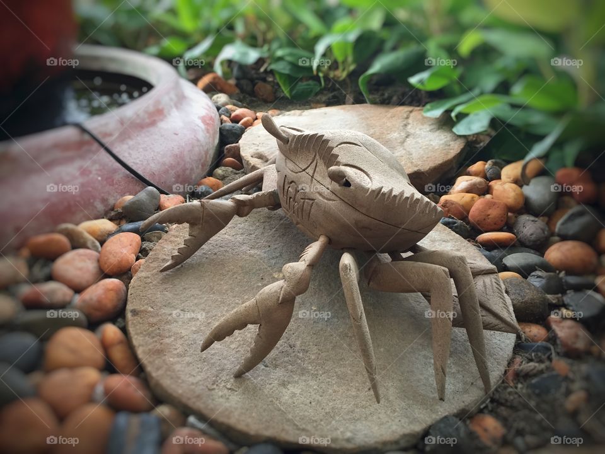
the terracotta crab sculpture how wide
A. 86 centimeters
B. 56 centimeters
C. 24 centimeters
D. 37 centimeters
C. 24 centimeters
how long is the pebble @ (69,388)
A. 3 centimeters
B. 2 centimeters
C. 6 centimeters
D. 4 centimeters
D. 4 centimeters
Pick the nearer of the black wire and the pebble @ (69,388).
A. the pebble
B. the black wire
A. the pebble
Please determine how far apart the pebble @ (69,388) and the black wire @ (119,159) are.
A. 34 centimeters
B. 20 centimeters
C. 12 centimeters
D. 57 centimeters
B. 20 centimeters
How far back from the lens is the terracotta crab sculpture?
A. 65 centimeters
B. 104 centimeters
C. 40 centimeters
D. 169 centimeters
A. 65 centimeters
